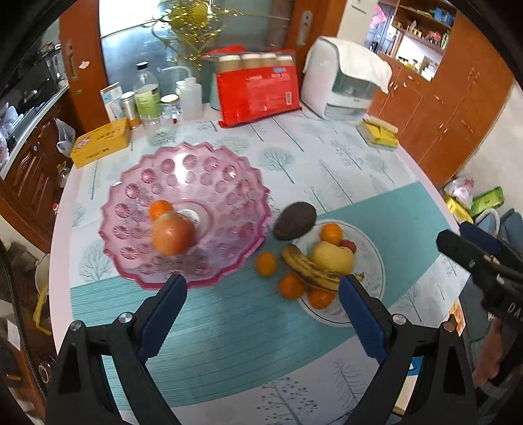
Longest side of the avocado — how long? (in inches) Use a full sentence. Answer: The estimate for the length of the avocado is 3.1 inches.
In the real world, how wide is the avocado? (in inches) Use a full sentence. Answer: The avocado is roughly 2.1 inches across.
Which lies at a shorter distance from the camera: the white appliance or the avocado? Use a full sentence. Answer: For the white appliance versus the avocado, closer to the camera is the avocado.
